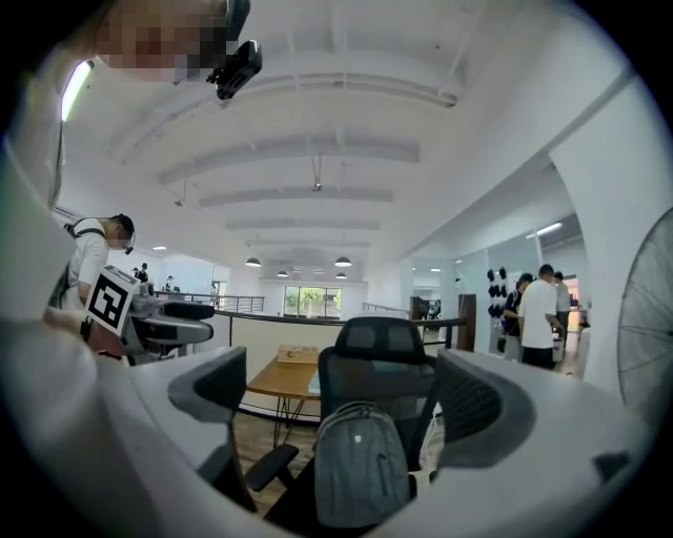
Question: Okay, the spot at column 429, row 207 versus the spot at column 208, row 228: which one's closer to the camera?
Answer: spot at column 429, row 207

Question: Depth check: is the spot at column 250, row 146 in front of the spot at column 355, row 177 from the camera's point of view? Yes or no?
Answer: Yes

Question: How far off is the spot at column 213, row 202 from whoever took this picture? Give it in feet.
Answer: 12

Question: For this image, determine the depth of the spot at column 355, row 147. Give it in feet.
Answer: 7

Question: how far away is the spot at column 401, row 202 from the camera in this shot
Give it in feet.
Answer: 11

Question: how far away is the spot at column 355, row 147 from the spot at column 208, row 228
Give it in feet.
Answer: 18

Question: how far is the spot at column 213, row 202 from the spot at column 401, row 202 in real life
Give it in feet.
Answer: 16

